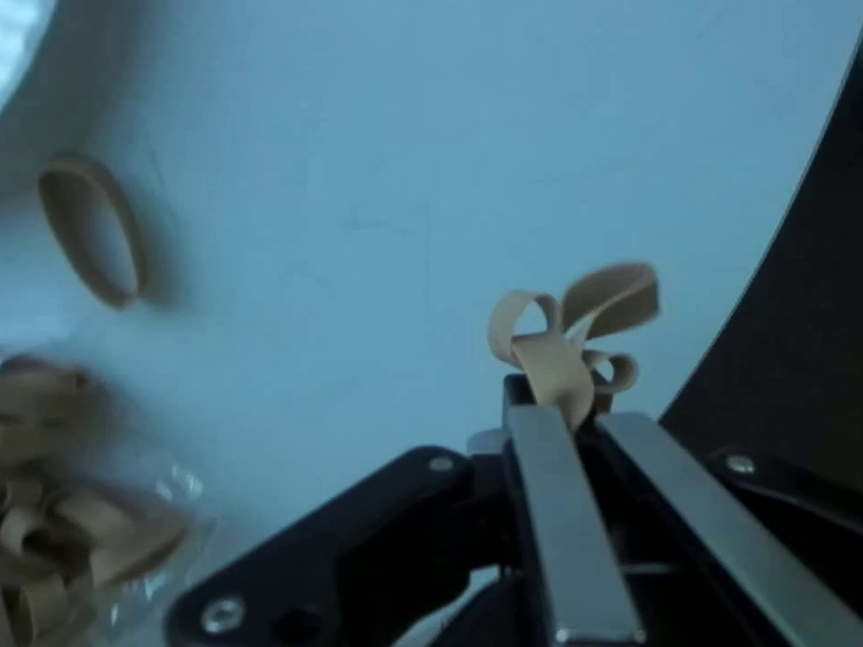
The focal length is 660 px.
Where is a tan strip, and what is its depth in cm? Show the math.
Position in the image: (68, 169)
Edges: (60, 156), (132, 301)
Size in pixels = √((132 - 60)² + (301 - 156)²) = 162 px
Real size ≈ 5.4 cm
Depth = focal length × real size / size in pixels = 660 × 5.4 / 162 = 22.0 cm
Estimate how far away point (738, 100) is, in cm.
22.4
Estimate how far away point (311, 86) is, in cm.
21.0
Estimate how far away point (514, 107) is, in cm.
21.9
